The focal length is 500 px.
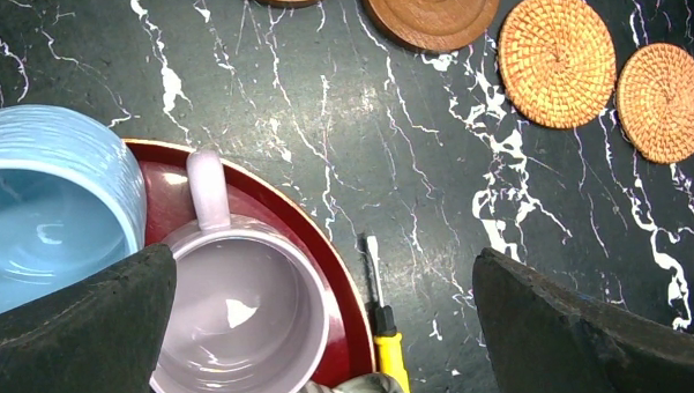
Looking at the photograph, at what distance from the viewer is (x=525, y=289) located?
0.110 metres

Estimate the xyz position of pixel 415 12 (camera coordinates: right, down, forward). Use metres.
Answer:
(0.048, -0.129, 0.351)

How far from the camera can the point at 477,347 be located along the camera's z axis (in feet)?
1.214

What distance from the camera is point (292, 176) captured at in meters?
0.332

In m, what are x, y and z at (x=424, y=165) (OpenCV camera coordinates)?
(0.055, -0.022, 0.360)

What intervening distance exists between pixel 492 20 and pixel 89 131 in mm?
292

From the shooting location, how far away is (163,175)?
29.8 centimetres

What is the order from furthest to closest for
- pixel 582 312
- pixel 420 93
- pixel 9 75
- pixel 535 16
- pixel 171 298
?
pixel 535 16 > pixel 420 93 > pixel 9 75 > pixel 171 298 > pixel 582 312

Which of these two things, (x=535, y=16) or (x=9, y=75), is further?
(x=535, y=16)

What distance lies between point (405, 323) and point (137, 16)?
26.9 cm

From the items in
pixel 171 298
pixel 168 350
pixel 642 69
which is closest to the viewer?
pixel 171 298

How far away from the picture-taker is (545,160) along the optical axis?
15.38 inches

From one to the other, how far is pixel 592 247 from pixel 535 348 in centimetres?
33.6

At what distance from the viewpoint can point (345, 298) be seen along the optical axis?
32.0 centimetres

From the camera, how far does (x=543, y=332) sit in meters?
0.102

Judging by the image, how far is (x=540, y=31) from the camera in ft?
1.264

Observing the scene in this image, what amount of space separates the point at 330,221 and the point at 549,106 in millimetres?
192

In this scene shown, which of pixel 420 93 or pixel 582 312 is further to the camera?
pixel 420 93

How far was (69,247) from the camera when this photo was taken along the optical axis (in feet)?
0.908

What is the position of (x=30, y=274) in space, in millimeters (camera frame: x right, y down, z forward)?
(-174, 43, 268)

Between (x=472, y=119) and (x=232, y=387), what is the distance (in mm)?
248

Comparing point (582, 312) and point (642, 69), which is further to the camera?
point (642, 69)

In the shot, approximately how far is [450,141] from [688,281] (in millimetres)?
251
